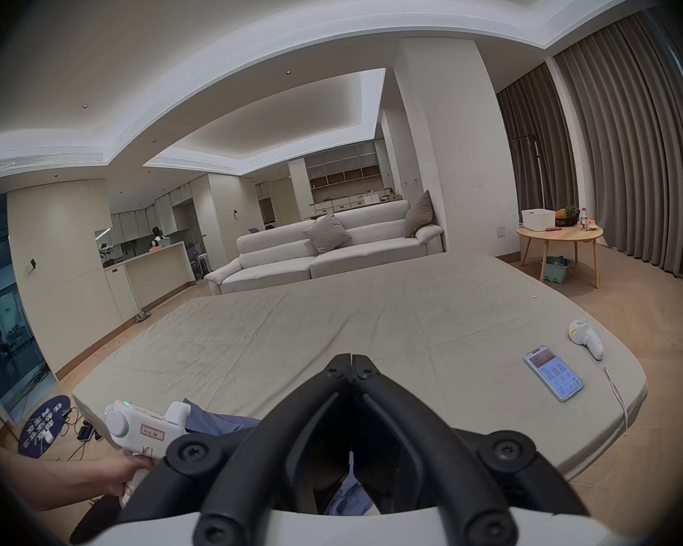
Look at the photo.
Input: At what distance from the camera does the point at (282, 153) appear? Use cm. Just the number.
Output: 536.6
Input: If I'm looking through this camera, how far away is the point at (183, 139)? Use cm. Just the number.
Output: 282.9
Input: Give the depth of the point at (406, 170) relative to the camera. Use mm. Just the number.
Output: 3560
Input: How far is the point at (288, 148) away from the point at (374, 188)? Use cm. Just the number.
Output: 252.4
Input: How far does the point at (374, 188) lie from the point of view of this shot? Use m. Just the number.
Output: 5.694
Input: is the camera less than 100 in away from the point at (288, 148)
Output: No.
